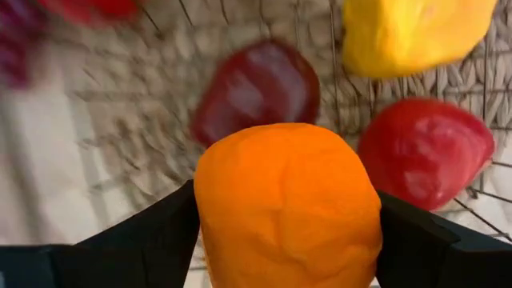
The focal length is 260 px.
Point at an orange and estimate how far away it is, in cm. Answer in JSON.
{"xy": [289, 202], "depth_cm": 7.4}
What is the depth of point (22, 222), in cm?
24.3
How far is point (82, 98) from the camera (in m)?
0.227
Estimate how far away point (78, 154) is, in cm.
23.4
